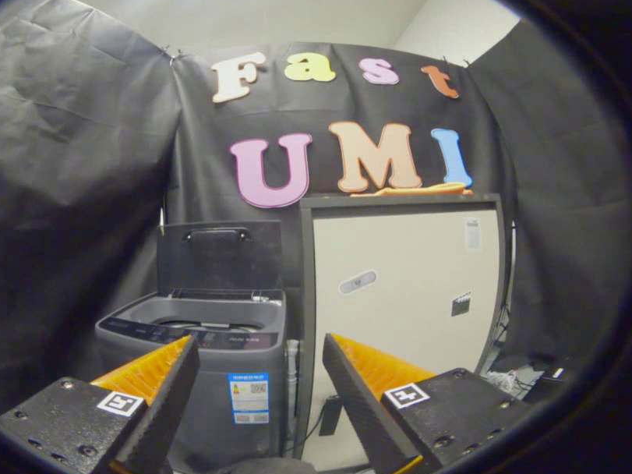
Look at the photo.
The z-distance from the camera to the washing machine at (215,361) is 33.4 cm.
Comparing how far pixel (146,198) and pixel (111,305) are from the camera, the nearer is pixel (111,305).
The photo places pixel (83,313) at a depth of 44.8 cm.
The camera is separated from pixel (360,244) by 35.7 cm.
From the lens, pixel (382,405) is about 7.2 cm away.
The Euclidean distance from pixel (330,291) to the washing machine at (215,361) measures 21.9 cm.
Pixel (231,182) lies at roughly 88.9 cm from the camera.
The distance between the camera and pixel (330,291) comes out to 34.8 cm.
